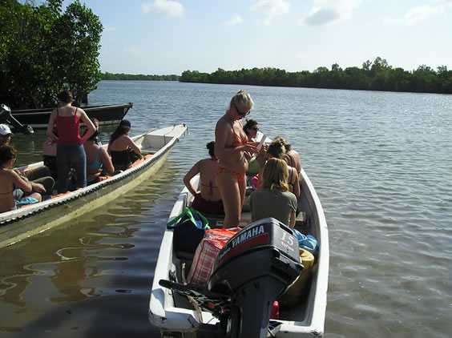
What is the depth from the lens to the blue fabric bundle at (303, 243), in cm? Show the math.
Opposite edges: (292, 231), (317, 243)
Physical size parallel to the image plane ≈ 26.5 cm
Apparent size = √((317 - 292)² + (243 - 231)²) = 28 px
Focal length ≈ 410 px
Distance from the camera = focal length · physical size / apparent size = 410 · 26.5 / 28 = 388.0 cm
